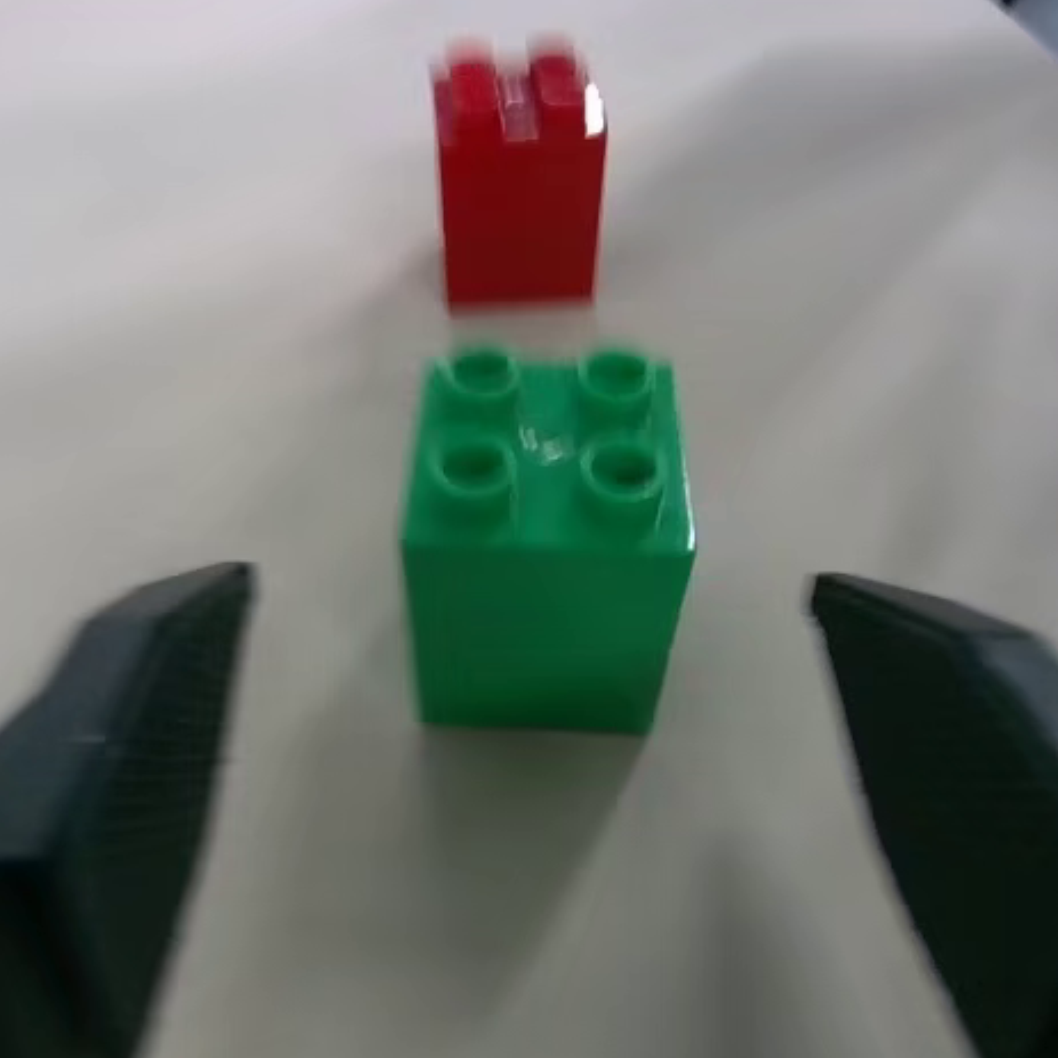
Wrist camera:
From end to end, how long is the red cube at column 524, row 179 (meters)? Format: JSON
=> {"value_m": 0.047}
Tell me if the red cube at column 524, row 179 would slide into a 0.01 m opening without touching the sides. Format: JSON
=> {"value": false}
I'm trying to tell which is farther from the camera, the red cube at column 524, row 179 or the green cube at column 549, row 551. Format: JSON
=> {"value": "red cube"}
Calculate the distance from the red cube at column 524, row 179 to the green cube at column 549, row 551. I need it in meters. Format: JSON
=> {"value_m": 0.103}
